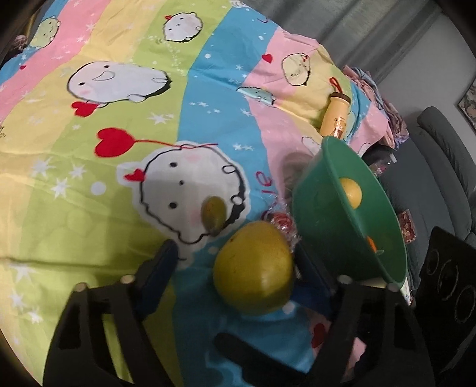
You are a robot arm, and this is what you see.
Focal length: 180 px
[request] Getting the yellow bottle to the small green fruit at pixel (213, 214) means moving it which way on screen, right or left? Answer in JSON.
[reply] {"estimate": "left"}
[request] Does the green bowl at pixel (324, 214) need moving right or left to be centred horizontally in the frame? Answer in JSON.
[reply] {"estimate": "left"}
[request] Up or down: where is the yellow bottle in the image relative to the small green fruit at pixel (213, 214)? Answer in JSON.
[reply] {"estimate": "up"}
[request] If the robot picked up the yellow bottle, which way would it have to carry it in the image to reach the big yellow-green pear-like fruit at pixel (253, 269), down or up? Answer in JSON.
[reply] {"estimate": "down"}
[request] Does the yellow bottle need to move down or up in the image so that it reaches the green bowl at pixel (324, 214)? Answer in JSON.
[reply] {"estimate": "down"}
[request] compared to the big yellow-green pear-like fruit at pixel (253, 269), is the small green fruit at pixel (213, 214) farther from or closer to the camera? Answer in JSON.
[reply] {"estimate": "farther"}
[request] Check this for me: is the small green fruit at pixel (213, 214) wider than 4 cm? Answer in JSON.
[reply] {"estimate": false}
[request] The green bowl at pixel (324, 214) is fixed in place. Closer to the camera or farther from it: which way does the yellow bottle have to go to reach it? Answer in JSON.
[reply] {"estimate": "closer"}
